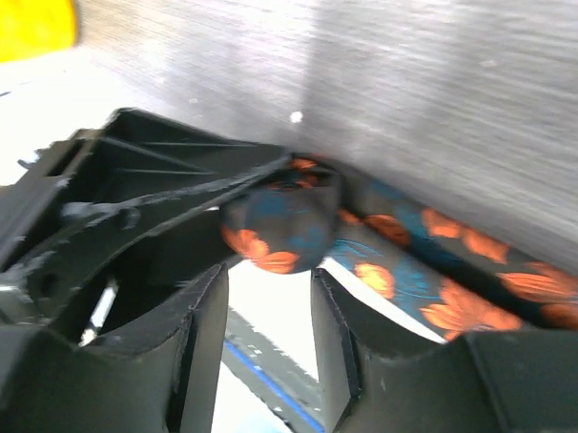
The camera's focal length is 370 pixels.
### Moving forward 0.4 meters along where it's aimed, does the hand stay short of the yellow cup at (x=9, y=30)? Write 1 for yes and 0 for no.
0

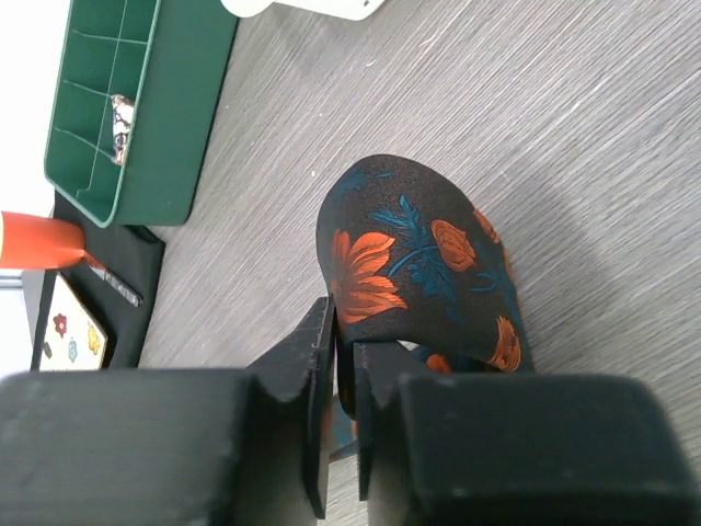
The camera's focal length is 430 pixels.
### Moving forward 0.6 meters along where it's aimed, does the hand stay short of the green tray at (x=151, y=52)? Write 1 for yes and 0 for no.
0

